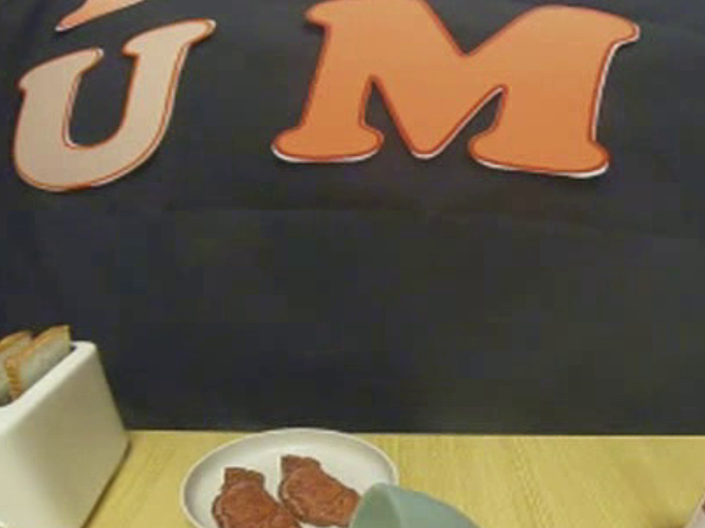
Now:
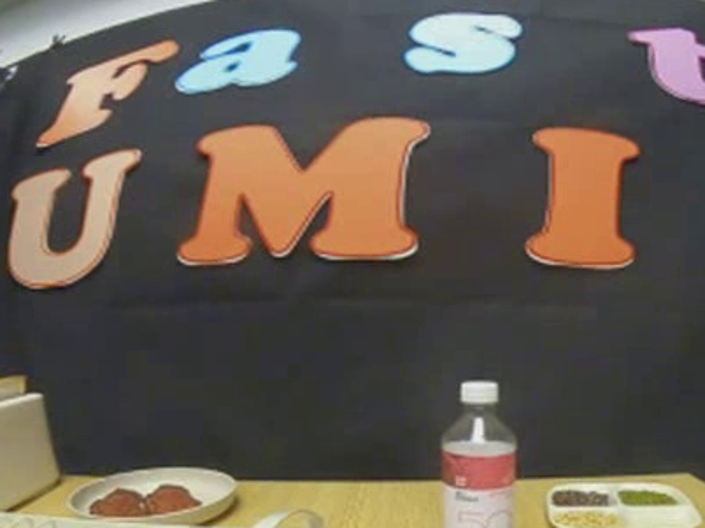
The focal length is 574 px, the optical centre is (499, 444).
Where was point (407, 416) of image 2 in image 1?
[563, 359]
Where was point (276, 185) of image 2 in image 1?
[424, 68]
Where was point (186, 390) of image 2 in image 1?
[290, 322]
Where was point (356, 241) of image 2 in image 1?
[531, 150]
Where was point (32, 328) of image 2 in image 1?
[52, 240]
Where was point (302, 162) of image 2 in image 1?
[464, 45]
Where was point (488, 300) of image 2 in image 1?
[671, 237]
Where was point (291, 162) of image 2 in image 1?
[448, 43]
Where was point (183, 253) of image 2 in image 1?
[280, 146]
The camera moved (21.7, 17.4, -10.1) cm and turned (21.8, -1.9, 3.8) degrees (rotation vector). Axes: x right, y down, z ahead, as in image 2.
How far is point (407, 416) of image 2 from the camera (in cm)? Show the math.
Match in image 1: (563, 359)
Lens distortion: too large to triangulate
Depth ~ 72.9 cm
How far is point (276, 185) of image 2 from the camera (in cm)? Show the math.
Match in image 1: (424, 68)
Lens distortion: too large to triangulate
Depth ~ 65.1 cm
